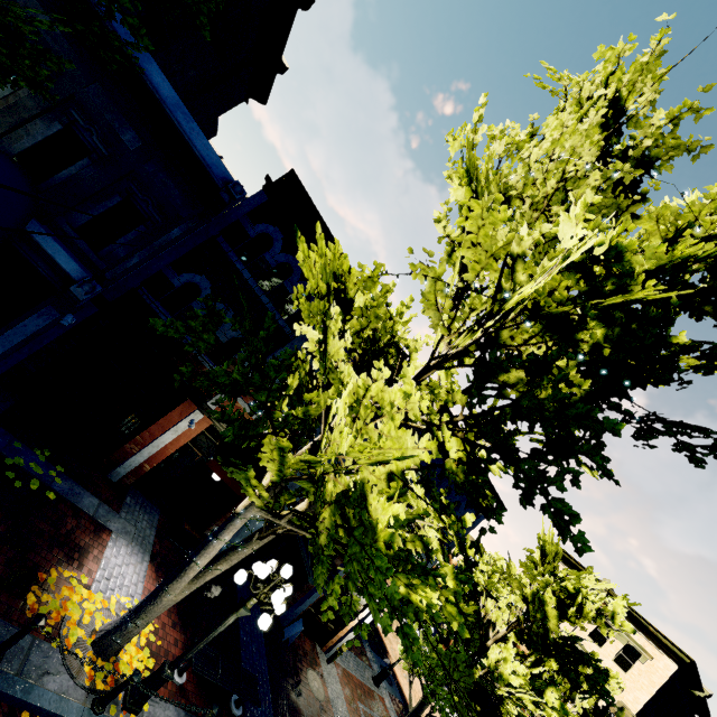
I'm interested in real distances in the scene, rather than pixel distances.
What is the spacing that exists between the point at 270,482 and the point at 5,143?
8767mm

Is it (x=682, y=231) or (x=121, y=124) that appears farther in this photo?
(x=121, y=124)

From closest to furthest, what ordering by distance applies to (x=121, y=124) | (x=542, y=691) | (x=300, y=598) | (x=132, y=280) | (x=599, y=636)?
1. (x=121, y=124)
2. (x=132, y=280)
3. (x=542, y=691)
4. (x=300, y=598)
5. (x=599, y=636)

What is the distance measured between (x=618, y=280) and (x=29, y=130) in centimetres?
1138

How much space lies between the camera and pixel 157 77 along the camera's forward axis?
298 inches

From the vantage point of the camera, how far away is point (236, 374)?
4.58 meters

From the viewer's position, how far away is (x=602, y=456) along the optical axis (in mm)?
10500

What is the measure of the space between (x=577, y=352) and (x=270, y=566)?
6.88 m

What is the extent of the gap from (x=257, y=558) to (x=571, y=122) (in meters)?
15.1

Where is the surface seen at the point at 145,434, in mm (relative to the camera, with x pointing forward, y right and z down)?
(10609, -6316, 2238)

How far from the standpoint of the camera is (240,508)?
714 centimetres

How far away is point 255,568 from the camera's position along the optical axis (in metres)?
7.62

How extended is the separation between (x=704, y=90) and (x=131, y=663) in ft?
48.8

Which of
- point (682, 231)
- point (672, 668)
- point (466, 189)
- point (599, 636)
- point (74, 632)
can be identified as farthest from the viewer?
point (599, 636)

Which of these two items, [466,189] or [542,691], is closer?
[466,189]

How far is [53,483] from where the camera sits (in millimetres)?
8516

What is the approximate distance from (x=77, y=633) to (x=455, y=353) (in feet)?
28.8

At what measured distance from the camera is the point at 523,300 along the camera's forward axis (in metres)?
5.31

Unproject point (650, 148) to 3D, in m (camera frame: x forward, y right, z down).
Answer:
(6.54, 5.32, -3.83)

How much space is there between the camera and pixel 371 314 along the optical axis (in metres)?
7.43

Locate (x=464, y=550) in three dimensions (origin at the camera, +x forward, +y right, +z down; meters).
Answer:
(9.38, 2.77, 5.02)

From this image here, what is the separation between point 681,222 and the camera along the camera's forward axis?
23.0 feet

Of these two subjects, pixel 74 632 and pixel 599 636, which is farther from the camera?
pixel 599 636
